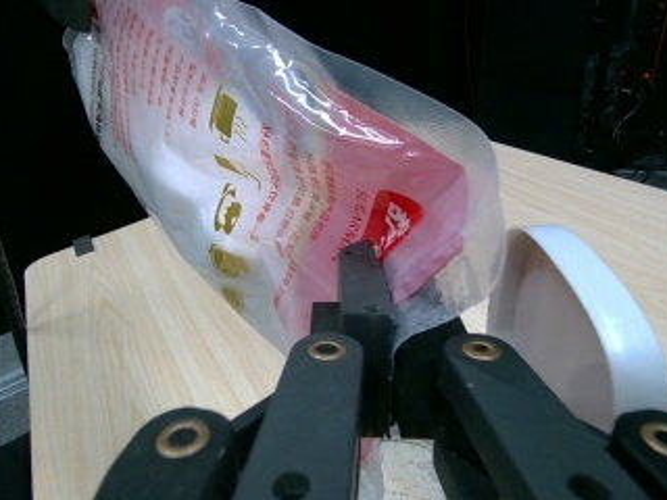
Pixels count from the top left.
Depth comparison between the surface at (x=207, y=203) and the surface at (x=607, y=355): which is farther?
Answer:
The surface at (x=207, y=203).
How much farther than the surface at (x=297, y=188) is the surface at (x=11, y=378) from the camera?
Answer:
44.1 inches.
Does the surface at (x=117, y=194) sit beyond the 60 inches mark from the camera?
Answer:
No.
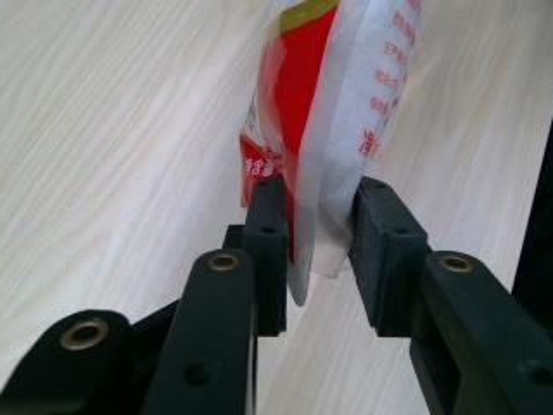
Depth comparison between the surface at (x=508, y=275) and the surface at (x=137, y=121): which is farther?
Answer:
The surface at (x=137, y=121).
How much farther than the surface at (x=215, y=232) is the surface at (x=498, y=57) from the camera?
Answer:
1.7 inches.
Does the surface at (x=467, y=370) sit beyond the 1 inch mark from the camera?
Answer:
Yes.
